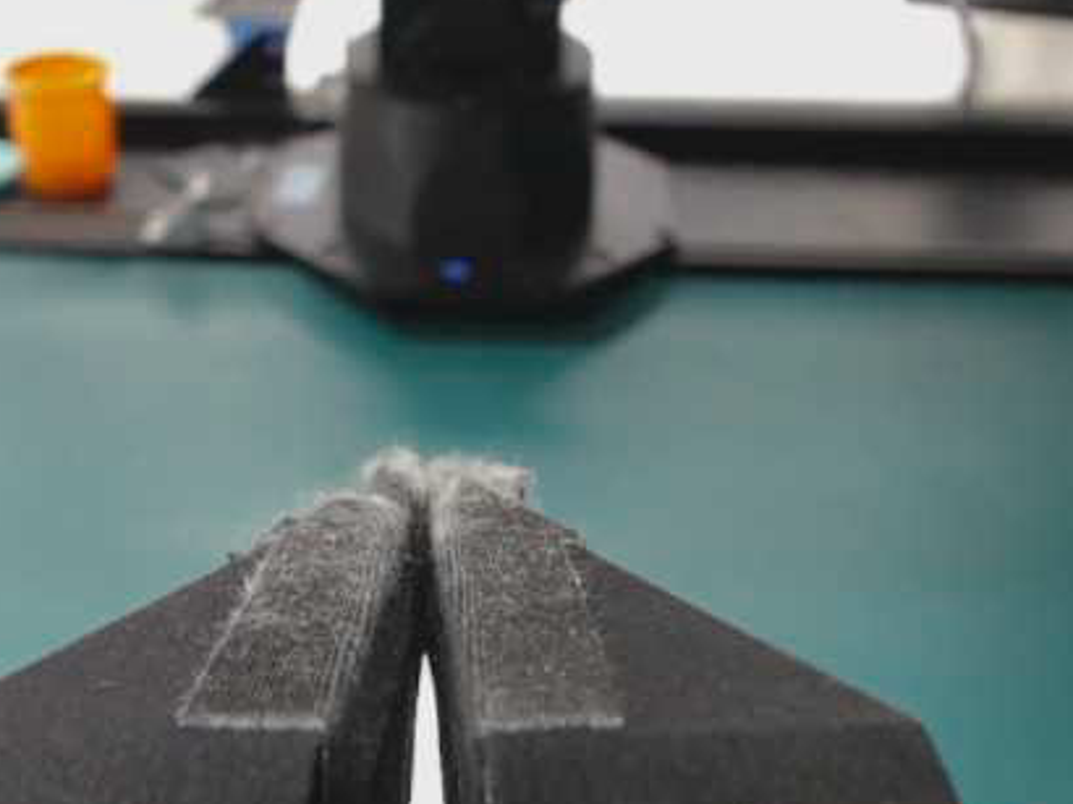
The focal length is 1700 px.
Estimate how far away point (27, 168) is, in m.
0.90
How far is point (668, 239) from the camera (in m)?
0.83
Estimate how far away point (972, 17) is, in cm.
120.8
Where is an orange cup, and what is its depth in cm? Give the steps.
Position in the image: (61, 121)
Edges: (9, 125), (116, 125)
Span in pixels = 116 - 9 = 107 px
Real span ~ 5.5 cm
Depth = focal length * real span / span in pixels = 1700 * 5.5 / 107 = 87.4 cm
